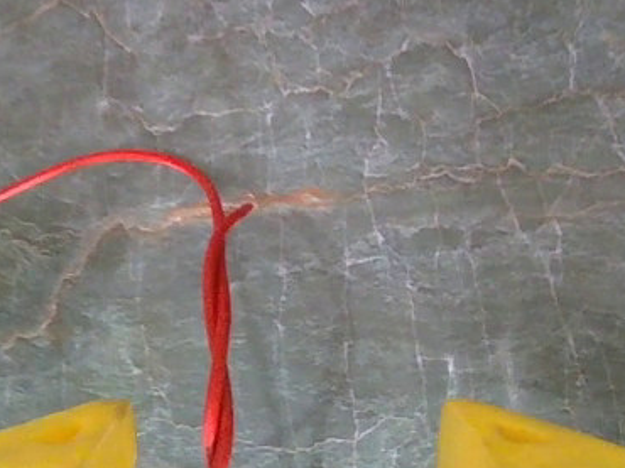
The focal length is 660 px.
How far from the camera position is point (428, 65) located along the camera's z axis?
0.176 metres

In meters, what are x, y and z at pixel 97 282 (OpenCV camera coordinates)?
(-0.068, 0.015, 0.207)

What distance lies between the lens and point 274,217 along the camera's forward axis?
187 mm

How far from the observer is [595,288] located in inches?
6.05

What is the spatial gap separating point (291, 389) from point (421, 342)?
3.7 centimetres

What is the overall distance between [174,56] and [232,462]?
0.124m

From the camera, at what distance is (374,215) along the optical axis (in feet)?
0.577

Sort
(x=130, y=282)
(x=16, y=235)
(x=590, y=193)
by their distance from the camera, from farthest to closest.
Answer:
(x=16, y=235)
(x=130, y=282)
(x=590, y=193)

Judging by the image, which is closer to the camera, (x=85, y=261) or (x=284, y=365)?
(x=284, y=365)

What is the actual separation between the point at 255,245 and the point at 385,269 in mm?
38

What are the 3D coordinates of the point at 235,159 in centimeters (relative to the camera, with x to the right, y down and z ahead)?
(-2.3, -2.2, 19.4)

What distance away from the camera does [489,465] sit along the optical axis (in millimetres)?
75

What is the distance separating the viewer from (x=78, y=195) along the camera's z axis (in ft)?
0.706

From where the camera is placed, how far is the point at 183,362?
0.191 metres

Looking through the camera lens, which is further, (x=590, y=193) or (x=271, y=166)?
(x=271, y=166)

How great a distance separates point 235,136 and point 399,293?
0.068 m

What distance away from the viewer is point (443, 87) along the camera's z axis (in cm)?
17.3

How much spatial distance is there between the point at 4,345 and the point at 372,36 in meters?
0.155

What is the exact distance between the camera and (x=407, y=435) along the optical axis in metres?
0.165

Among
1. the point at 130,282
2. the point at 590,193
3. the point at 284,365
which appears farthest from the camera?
the point at 130,282

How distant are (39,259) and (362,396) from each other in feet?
0.386

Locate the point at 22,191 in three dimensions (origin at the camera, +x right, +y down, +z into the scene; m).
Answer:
(-0.101, -0.015, 0.224)

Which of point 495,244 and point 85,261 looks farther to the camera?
point 85,261
